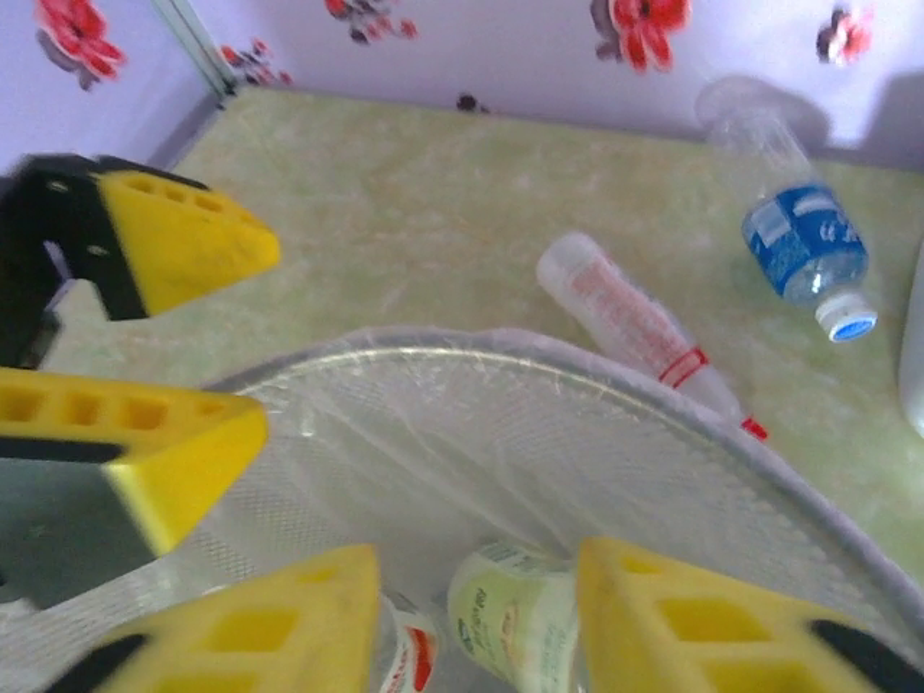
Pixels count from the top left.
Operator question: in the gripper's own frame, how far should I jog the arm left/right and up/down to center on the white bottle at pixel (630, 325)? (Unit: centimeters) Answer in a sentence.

In gripper coordinates, pointing the fingers straight at the white bottle at pixel (630, 325) calls for a shift of 11.5 centimeters to the right and 8.1 centimeters down.

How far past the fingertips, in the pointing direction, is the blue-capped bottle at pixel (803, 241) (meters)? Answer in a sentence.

To be level with the blue-capped bottle at pixel (803, 241), the gripper must still advance 0.319 meters.

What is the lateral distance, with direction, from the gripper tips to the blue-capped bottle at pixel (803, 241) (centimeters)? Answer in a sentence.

To line the gripper up with the blue-capped bottle at pixel (803, 241), it needs to move 23.6 centimeters to the right.

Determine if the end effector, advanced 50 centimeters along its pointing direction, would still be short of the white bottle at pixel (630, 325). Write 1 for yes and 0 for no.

0

